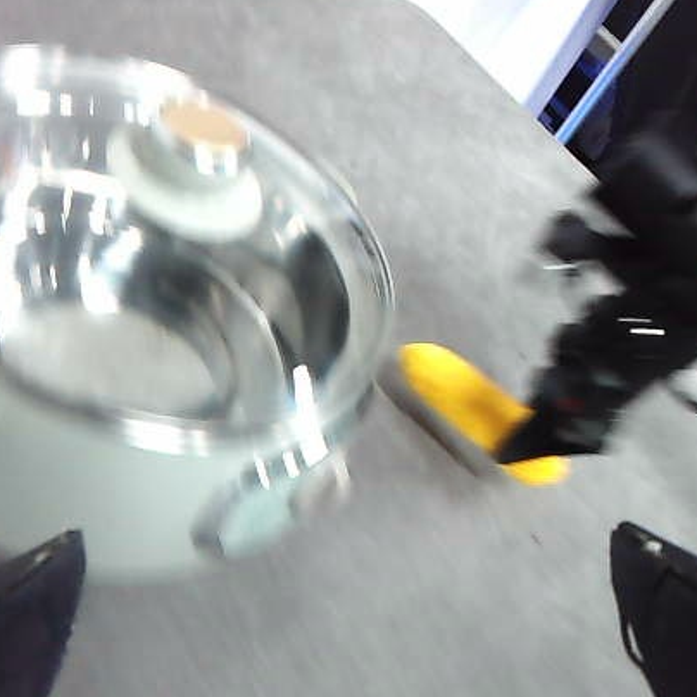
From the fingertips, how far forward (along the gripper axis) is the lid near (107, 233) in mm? ~348mm
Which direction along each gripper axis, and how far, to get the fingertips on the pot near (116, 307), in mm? 146mm to the left / 50mm down / 365mm forward
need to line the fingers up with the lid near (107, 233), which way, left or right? left
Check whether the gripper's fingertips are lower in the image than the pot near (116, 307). yes
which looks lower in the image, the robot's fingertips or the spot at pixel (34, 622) the spot at pixel (34, 622)
